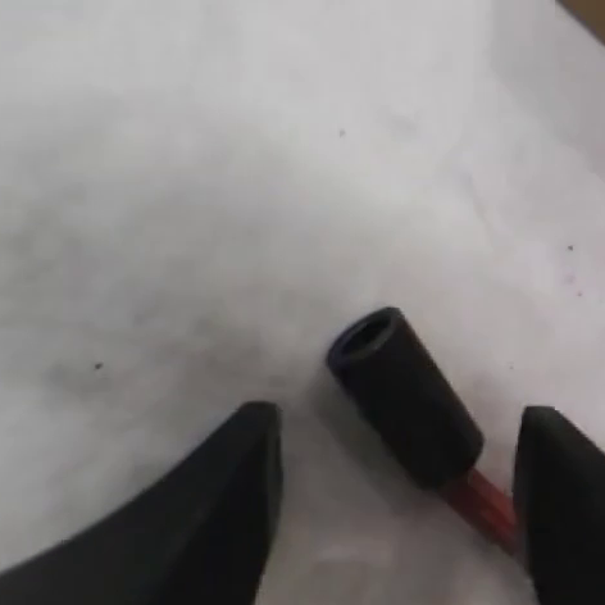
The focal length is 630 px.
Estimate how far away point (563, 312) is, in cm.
16.2
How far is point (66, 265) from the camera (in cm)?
11.0
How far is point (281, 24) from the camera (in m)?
0.126
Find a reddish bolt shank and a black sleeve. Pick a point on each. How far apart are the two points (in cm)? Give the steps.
Reddish bolt shank: pixel (487, 501), depth ≈ 14.0 cm
Black sleeve: pixel (404, 397), depth ≈ 11.8 cm
Gap across the image ≈ 3.3 cm
Depth gap = 14.0 − 11.8 = 2.2 cm
Straight-line distance = √(gap across the image² + depth gap²) = √(3.3² + 2.2²) = 4.0 cm
